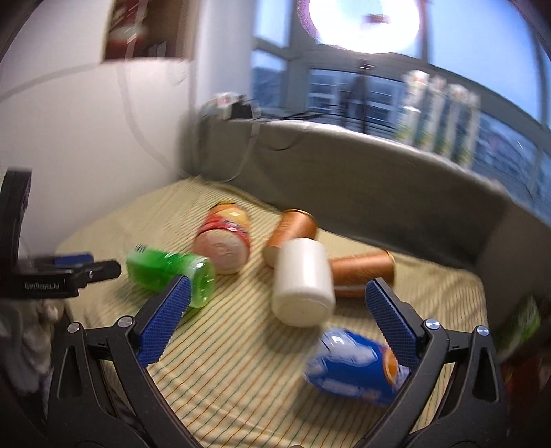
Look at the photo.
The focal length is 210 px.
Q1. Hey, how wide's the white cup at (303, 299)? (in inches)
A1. 2.6in

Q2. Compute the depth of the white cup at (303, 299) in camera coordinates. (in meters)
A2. 0.202m

